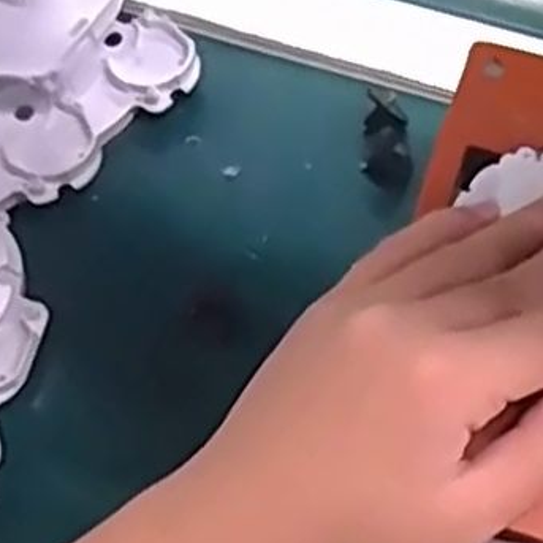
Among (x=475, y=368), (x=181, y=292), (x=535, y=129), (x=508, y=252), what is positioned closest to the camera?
(x=475, y=368)

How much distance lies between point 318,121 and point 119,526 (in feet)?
0.625

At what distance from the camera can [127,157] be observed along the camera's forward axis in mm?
416

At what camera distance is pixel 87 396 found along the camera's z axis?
383 mm

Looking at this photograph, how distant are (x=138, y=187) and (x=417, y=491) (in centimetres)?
19.1

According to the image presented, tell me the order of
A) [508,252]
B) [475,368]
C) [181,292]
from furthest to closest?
[181,292] → [508,252] → [475,368]

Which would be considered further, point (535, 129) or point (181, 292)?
point (181, 292)

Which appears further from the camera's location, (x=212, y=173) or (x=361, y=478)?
(x=212, y=173)

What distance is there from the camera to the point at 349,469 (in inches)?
10.19

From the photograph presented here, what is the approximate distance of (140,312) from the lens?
1.280ft

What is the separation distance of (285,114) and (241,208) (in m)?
0.044

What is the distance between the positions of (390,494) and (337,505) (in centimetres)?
1.3

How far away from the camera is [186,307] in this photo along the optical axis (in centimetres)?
39.3

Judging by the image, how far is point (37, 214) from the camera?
15.79 inches

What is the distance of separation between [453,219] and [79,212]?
15.6 cm

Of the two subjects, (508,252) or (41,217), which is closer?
(508,252)

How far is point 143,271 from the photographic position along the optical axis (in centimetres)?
39.4

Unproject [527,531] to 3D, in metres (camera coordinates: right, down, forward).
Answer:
(0.066, 0.067, 0.281)

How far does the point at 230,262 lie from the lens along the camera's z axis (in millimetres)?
397

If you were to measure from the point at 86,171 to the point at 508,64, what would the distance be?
15.6 centimetres

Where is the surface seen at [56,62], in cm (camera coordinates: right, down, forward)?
(-7.8, -7.6, 38.7)

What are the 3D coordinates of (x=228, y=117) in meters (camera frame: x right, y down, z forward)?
(-0.017, -0.061, 0.422)

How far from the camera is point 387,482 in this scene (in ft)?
0.851
